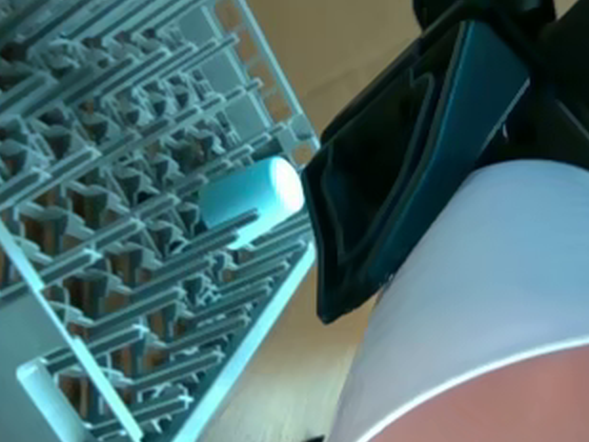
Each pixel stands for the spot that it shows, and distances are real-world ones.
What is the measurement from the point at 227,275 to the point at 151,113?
6.91 inches

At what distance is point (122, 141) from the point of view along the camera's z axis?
1.801 ft

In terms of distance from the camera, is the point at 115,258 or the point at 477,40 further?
the point at 115,258

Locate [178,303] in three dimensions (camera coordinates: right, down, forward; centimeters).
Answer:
(-10.0, 7.2, 53.2)

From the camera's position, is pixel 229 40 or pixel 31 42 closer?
pixel 31 42

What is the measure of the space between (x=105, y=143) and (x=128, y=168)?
2.8 cm

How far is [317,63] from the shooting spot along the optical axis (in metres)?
0.886

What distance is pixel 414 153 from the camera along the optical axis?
0.461 feet

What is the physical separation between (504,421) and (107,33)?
542 millimetres

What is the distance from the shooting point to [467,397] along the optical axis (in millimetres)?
133

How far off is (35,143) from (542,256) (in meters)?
0.445

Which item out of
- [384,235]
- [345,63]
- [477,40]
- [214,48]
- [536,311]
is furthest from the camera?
[345,63]

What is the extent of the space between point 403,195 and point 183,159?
0.517 meters

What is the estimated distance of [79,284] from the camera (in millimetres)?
457

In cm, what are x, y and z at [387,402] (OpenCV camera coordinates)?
(1.1, 2.2, 7.3)

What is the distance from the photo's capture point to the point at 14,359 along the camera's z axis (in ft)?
1.057

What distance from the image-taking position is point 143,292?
495mm

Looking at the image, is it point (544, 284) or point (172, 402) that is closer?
point (544, 284)

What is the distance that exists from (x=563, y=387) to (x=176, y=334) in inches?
16.95

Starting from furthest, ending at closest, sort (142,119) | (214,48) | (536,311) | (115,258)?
(214,48)
(142,119)
(115,258)
(536,311)

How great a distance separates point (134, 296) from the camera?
19.33 inches

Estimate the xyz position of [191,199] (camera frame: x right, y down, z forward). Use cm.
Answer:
(-10.0, -2.1, 60.7)

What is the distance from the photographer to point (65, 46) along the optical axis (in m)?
0.535
